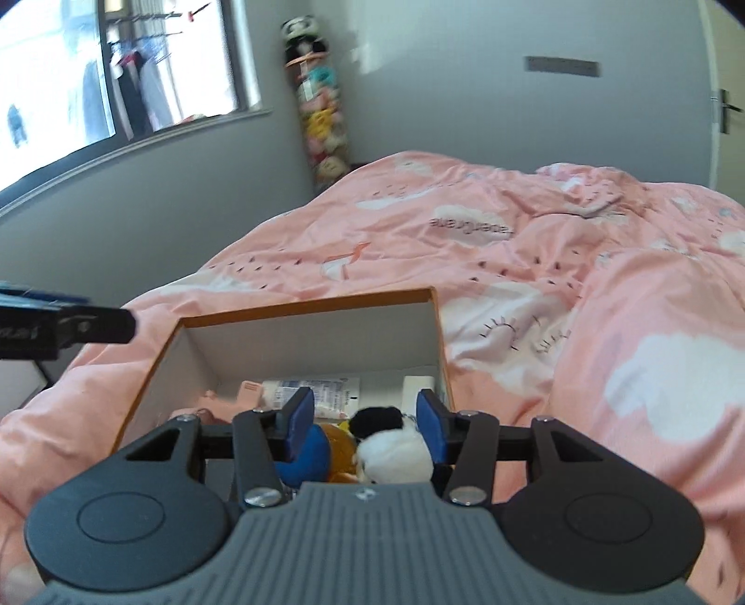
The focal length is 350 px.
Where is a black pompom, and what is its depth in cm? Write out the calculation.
Location: (375, 419)
Edge pixels: (348, 430), (401, 412)
Span in the image = sqrt((401 - 348)^2 + (430 - 412)^2) = 56 px
True span ≈ 4.1 cm
Distance = focal length * true span / span in the image = 350 * 4.1 / 56 = 25.6 cm
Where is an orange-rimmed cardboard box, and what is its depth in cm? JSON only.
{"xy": [307, 306], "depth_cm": 35.8}
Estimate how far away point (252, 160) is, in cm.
179.7
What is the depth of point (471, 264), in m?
0.513
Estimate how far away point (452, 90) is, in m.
1.701
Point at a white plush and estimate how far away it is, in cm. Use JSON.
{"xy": [396, 458], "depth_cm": 21.1}
